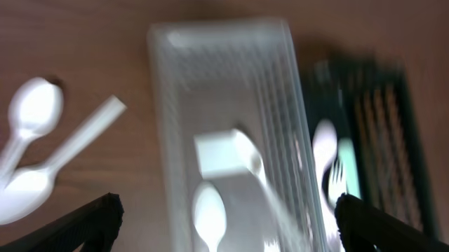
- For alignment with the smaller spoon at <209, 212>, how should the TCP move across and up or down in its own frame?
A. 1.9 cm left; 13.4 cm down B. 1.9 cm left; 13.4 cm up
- A.
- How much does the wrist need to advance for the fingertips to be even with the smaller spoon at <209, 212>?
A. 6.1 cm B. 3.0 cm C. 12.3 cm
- C.
